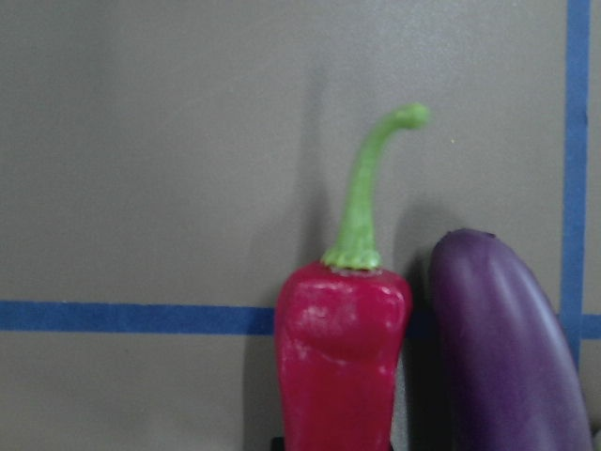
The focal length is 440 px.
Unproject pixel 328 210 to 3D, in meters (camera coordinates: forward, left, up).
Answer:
(0.156, -0.010, 0.006)

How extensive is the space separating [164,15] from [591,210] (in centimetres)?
17.4

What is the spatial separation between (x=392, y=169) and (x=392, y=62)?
3.9cm

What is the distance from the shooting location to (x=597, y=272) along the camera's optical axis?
0.170 metres

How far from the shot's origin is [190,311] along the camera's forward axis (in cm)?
15.1

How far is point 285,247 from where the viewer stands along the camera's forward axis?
0.155 meters

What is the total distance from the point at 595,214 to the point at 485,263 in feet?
0.225

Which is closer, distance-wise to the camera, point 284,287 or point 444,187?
point 284,287

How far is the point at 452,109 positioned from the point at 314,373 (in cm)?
10.6

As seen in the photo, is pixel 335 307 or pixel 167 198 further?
pixel 167 198

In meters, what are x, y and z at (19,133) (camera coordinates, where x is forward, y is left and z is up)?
(0.143, 0.093, 0.031)

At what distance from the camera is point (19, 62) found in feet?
0.467

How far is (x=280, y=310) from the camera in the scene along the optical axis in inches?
5.28

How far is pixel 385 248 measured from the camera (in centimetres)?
15.9

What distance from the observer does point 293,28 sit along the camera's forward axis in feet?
0.503

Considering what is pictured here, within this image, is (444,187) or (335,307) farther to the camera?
(444,187)

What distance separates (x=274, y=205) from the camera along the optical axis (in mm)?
154

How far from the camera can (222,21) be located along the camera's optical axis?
0.493ft

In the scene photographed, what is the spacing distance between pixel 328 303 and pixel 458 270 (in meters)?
0.045

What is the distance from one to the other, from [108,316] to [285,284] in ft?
0.207

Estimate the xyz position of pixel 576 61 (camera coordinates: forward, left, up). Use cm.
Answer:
(16.7, -10.6, 6.4)
